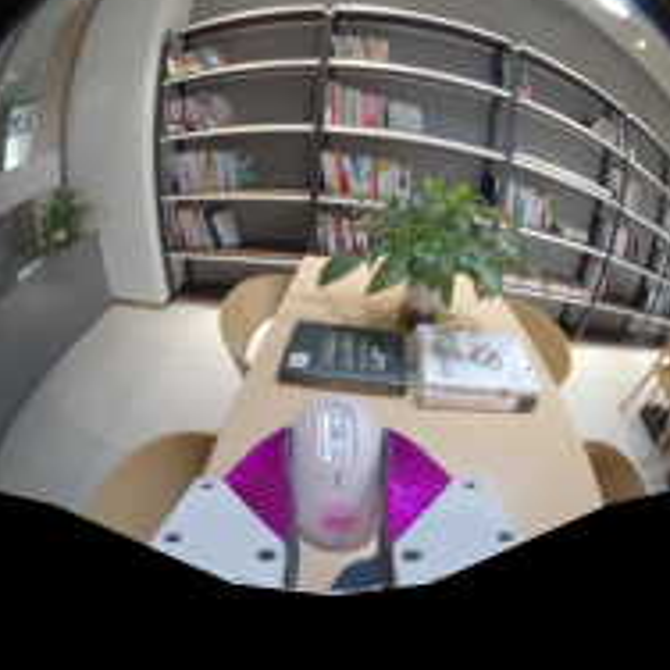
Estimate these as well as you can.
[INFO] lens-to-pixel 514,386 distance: 21.3 inches
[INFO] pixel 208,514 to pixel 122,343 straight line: 86.8 inches
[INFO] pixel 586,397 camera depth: 62.7 inches
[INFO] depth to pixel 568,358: 28.9 inches
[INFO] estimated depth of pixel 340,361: 24.1 inches
